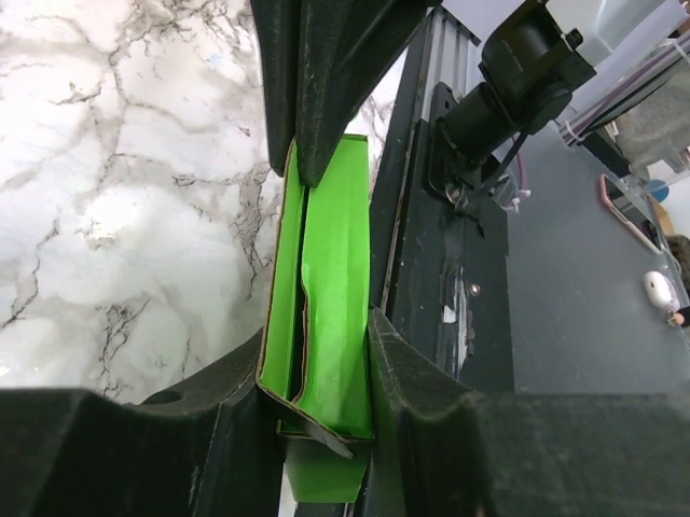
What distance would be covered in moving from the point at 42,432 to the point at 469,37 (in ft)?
2.534

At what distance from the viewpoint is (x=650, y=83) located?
62.7 cm

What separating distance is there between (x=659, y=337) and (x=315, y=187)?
59.7 centimetres

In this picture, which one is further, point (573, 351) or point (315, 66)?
point (573, 351)

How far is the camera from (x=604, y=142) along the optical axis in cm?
74.6

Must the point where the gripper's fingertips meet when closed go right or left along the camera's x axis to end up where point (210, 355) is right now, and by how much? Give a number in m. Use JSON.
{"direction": "left", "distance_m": 0.062}

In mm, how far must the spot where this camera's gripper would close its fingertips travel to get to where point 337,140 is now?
63

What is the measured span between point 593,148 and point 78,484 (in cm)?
88.3

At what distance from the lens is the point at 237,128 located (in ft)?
0.957

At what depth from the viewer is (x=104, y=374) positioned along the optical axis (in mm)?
181

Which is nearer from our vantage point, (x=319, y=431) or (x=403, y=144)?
(x=319, y=431)

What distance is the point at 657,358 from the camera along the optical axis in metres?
0.521

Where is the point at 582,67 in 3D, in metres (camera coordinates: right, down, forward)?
(0.193, -0.162, 0.344)

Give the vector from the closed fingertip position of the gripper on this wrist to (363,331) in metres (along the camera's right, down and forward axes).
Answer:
(0.011, 0.000, -0.029)

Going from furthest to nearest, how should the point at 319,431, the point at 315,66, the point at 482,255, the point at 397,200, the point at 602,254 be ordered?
the point at 602,254, the point at 482,255, the point at 397,200, the point at 315,66, the point at 319,431

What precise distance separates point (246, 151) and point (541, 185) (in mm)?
427

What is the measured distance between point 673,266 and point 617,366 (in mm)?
403

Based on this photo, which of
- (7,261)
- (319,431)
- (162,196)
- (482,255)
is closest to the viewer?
(319,431)

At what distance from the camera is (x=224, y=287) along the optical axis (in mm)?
232

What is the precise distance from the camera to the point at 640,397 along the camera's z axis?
0.033 meters

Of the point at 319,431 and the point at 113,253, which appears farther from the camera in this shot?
the point at 113,253

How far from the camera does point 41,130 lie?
21.3 cm

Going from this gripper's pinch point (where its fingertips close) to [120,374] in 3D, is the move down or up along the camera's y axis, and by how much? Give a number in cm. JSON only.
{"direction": "down", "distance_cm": 3.0}

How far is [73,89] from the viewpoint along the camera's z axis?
233 millimetres

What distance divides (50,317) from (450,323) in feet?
0.837

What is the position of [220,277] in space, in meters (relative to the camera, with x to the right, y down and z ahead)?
(-0.070, 0.008, 0.234)

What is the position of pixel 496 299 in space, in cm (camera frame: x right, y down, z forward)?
(13.2, 3.2, 37.3)
